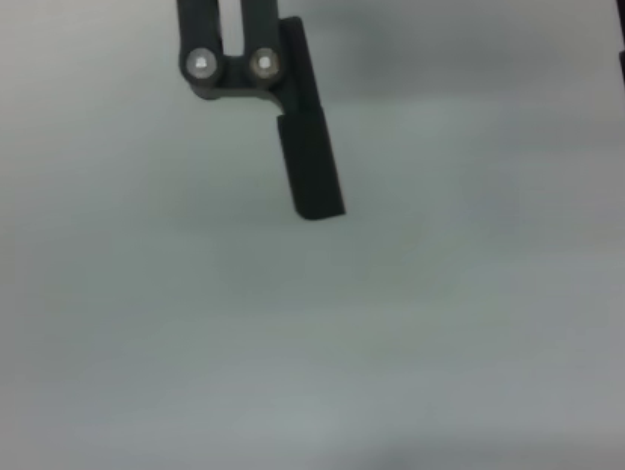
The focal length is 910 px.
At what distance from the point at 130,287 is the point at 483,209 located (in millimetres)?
90

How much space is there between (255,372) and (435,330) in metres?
0.04

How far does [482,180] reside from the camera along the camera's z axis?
229 millimetres

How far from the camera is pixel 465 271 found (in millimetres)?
223

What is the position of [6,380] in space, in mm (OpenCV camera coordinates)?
(-75, 36, 225)

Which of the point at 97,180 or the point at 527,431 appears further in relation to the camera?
the point at 97,180

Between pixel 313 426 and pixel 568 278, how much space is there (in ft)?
0.23

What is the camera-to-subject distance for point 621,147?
9.02 inches

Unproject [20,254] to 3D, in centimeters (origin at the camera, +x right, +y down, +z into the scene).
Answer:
(-7.4, 0.5, 23.4)

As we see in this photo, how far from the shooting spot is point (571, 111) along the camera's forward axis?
23.3 centimetres

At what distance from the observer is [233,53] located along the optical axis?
0.808ft

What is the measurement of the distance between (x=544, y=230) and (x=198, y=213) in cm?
8.6

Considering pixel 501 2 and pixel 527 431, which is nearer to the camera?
pixel 527 431

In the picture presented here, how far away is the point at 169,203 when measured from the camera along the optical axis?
0.23m

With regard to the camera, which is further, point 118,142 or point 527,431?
point 118,142

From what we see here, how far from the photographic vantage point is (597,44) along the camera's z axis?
0.779 feet

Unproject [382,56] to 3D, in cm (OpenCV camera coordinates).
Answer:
(1.8, -4.7, 24.1)

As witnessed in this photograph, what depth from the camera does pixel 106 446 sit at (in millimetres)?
219

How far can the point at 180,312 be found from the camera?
22.7 cm

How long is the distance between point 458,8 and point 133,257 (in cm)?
10.7

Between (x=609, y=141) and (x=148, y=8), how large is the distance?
0.13 metres
